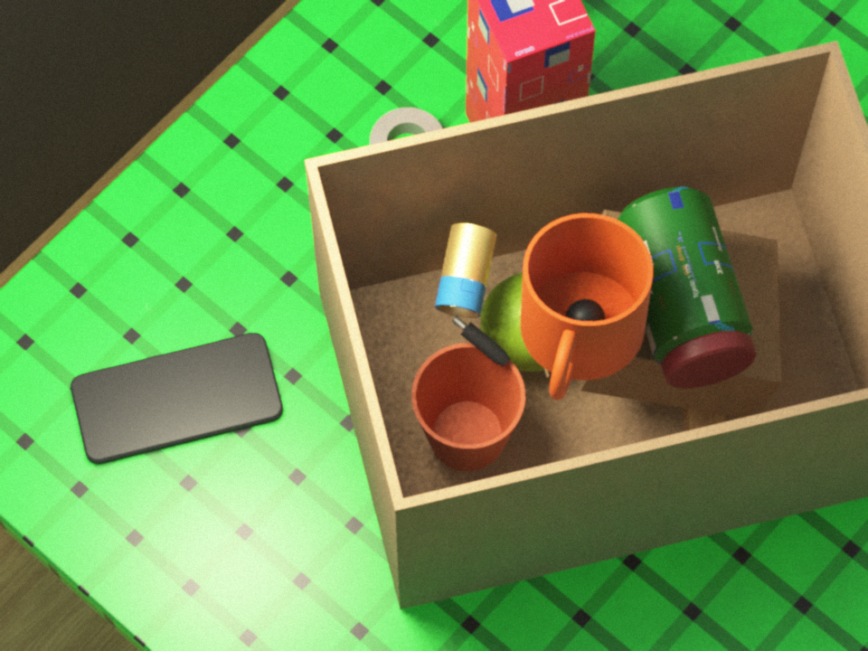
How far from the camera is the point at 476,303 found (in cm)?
181.7

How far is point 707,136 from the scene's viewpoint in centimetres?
186.1

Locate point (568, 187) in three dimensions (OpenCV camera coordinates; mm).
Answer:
(98, -101, 1883)

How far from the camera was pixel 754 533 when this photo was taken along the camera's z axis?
73.99 inches

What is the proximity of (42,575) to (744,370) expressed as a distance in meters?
0.925

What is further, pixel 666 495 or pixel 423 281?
pixel 423 281

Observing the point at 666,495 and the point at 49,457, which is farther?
the point at 49,457

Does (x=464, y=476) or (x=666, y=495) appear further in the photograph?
(x=464, y=476)

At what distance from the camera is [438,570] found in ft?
5.888

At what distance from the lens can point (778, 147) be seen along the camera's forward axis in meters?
1.910

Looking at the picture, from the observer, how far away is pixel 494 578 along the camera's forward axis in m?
1.844

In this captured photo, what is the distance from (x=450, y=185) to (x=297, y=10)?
29.4 centimetres

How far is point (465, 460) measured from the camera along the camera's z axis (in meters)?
1.858

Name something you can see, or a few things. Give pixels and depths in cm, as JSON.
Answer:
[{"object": "battery", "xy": [466, 270], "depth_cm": 181.6}, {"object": "phone", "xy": [176, 398], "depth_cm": 191.3}]

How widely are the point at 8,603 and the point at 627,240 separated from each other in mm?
978

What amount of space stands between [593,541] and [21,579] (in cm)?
85.6

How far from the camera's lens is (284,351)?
1.936m

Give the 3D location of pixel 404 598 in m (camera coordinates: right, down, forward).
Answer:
(-0.021, 0.194, 1.834)
